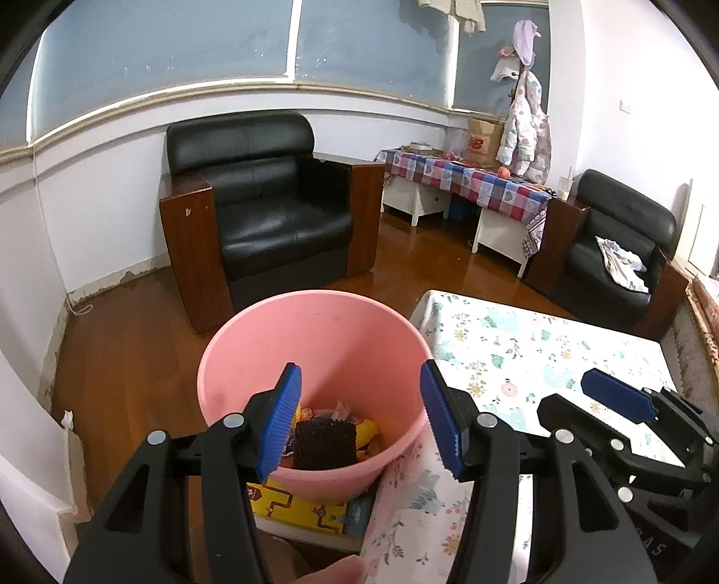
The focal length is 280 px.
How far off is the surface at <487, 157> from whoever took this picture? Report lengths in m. 1.58 meters
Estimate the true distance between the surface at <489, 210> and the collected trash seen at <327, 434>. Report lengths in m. 1.60 meters
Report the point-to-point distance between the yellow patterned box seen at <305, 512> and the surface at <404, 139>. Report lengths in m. 2.37 meters
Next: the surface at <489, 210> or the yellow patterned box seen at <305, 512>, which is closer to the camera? the yellow patterned box seen at <305, 512>
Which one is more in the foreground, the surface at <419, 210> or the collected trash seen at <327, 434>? the collected trash seen at <327, 434>
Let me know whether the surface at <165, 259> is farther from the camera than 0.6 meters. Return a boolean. true
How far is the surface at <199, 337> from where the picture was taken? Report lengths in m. 0.93 meters
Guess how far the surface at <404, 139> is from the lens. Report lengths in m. 1.99 meters
